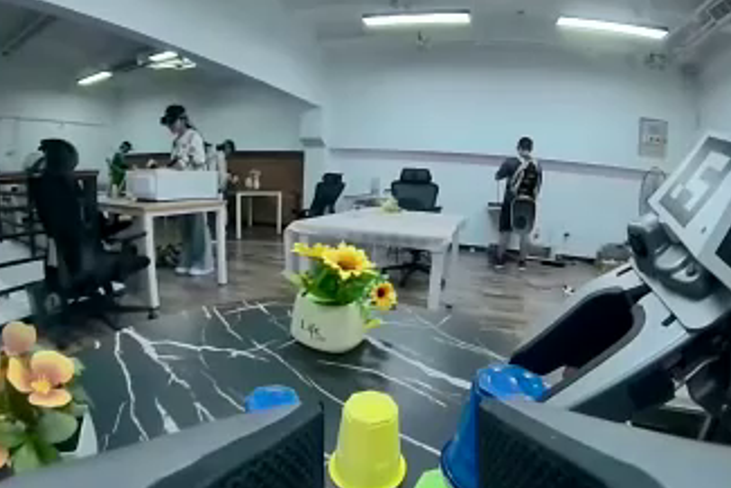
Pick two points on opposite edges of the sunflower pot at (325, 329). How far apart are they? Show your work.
Physical size ≈ 11.9 cm
Opposite edges: (293, 319), (364, 331)
Apparent size = sqrt((364 - 293)^2 + (331 - 319)^2) = 72 px
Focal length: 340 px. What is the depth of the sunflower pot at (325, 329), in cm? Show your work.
Depth = focal length * physical size / apparent size = 340 * 11.9 / 72 = 56.2 cm
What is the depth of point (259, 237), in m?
5.011
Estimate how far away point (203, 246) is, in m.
3.090
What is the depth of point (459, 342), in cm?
59.6
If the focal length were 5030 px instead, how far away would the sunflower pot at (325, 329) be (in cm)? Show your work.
Depth = focal length * physical size / apparent size = 5030 * 11.9 / 72 = 831.3 cm
